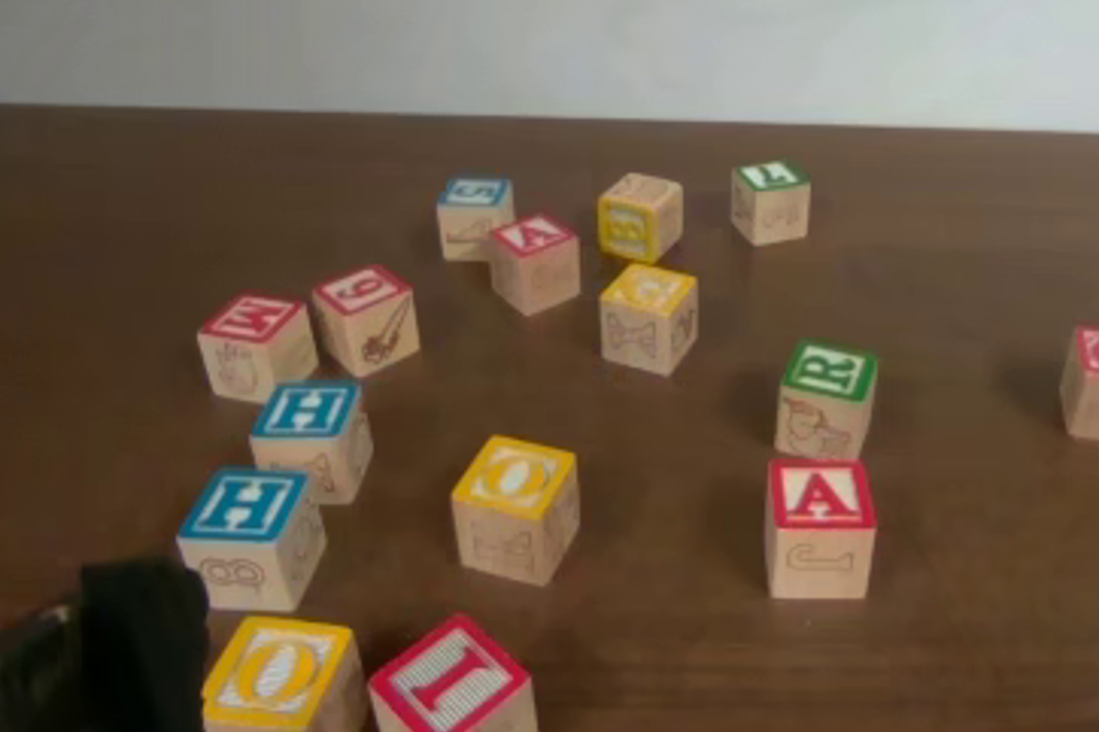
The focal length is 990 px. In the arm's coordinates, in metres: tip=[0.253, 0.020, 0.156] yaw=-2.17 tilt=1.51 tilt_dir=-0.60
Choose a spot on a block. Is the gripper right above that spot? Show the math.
Block: pixel (450, 690)
Going straight down, the gripper lands: below the picture
Gap right in the picture ≈ -0.056 m
Gap up in the picture ≈ 0.090 m
Picture right, in the arm's axes = (cos(yaw), sin(yaw)) = (cos(-2.17), sin(-2.17)) = (-0.564, -0.826)
Picture up, in the arm's axes = (-sin(yaw), cos(yaw)) = (0.826, -0.564)
Move = gap right * picture right + gap up * picture up = -0.056 * (-0.564, -0.826) + 0.090 * (0.826, -0.564) = (0.106, -0.005) m
Goal = tip + move = (0.253, 0.020) + (0.106, -0.005) = (0.359, 0.015) m
Length of the move = sqrt(0.106^2 + (-0.005)^2) = 0.106 m
Lined up (within 0.02 m)? 0.106 >= 0.02, so no
